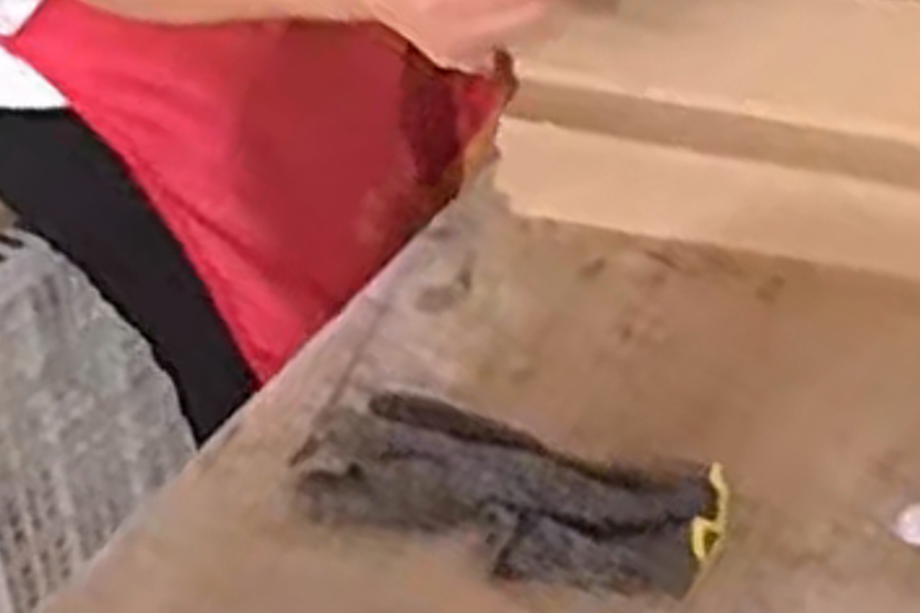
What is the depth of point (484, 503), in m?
0.761
